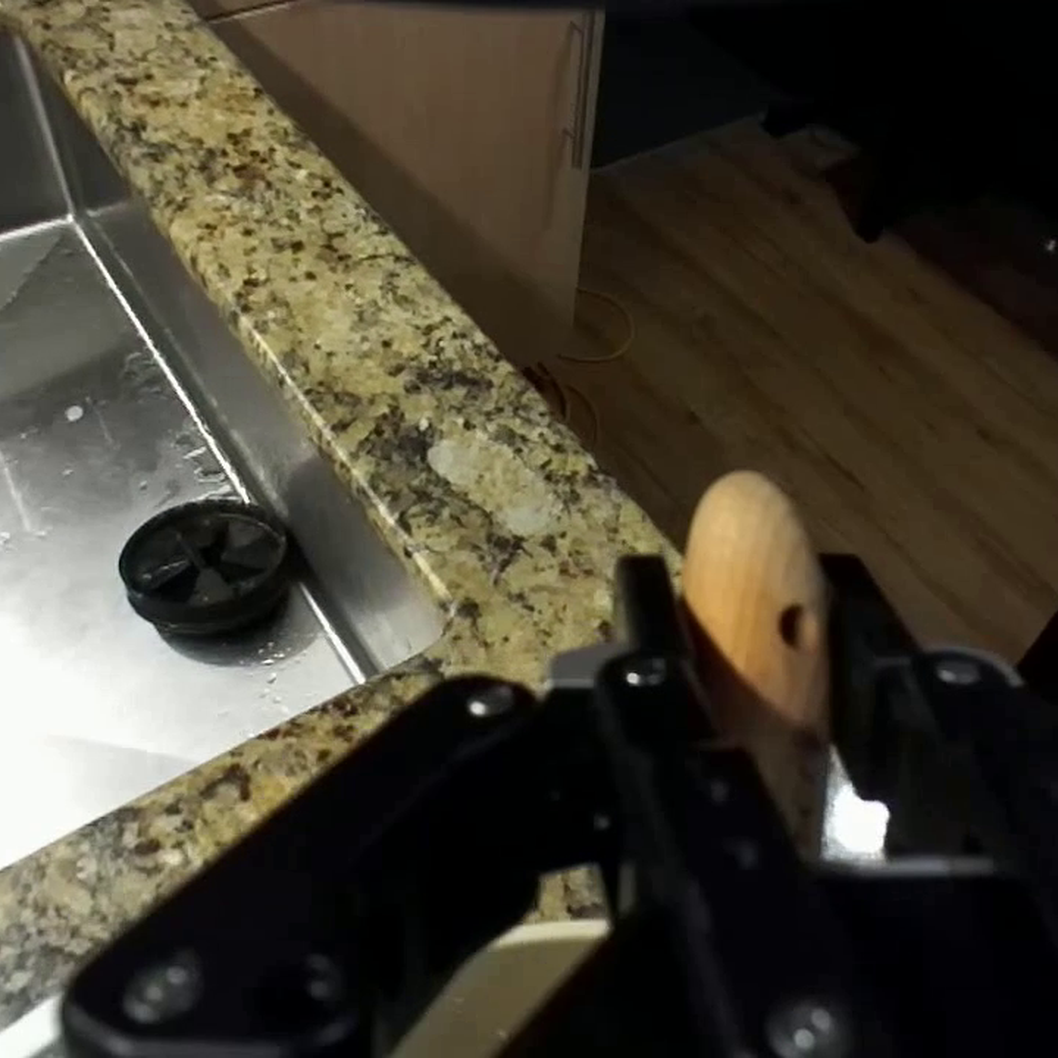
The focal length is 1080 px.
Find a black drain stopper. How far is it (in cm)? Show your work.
Position in the image: (203, 556)
Opposite edges: (119, 567), (287, 567)
Span in pixels = 287 - 119 = 168 px
Real span ≈ 8.5 cm
Distance = focal length × real span / span in pixels = 1080 × 8.5 / 168 = 54.6 cm
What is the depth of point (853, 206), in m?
2.020
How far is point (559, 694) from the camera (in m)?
0.132
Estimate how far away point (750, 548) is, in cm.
15.4
